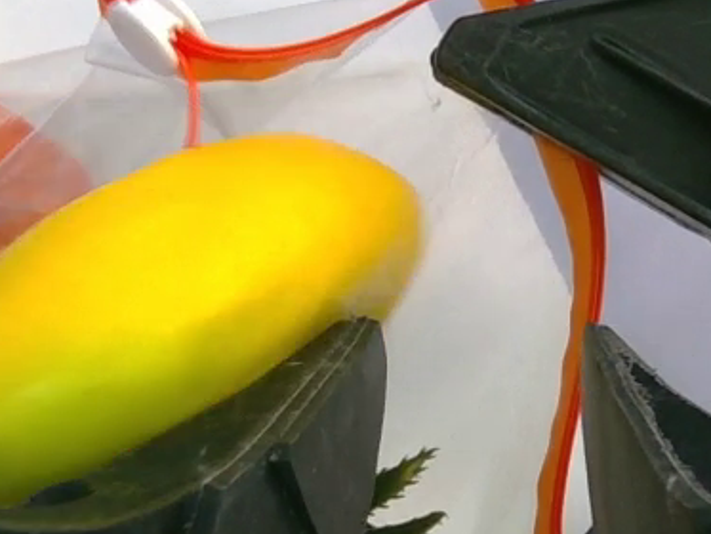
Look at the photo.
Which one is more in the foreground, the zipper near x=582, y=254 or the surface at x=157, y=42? The surface at x=157, y=42.
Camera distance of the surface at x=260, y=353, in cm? 14.9 centimeters.
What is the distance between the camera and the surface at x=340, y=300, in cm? 16.2 centimeters.
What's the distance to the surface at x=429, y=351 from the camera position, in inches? 21.5 inches.
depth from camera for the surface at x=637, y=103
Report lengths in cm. 17.6 centimeters.
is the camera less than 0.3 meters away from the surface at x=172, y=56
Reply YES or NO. YES.
